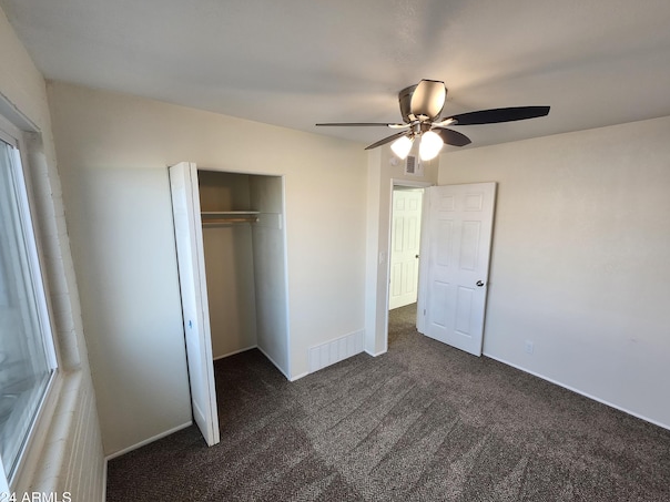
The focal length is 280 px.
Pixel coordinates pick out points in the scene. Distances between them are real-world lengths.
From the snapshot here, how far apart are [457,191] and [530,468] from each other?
259 cm

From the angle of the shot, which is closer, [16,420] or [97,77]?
[16,420]

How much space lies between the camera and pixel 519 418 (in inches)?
89.8

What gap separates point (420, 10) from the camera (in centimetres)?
103

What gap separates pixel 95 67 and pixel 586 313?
12.8 feet

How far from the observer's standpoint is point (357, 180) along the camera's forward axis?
9.83 feet

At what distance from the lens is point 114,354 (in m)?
1.89

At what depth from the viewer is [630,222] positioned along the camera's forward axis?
7.39ft

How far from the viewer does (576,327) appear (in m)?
2.58

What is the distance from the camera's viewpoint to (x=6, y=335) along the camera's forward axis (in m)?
1.06

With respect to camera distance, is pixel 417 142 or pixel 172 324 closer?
pixel 172 324

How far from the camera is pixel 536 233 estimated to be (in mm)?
2785

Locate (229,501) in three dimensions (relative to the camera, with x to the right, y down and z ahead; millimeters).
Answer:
(-622, 1475, 1641)

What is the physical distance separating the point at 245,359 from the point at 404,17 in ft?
10.9

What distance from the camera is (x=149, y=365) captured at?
79.7 inches

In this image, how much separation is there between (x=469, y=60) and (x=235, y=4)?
3.37 feet

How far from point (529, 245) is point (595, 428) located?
159 cm

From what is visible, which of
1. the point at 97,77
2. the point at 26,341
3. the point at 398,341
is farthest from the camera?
the point at 398,341

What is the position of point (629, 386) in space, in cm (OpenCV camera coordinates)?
(247, 114, 233)

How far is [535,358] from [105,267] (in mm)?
3801

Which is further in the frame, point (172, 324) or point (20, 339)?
point (172, 324)

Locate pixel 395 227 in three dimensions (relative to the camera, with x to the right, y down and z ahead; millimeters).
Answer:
(971, -367, 4547)

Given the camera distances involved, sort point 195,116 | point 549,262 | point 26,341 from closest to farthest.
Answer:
point 26,341
point 195,116
point 549,262
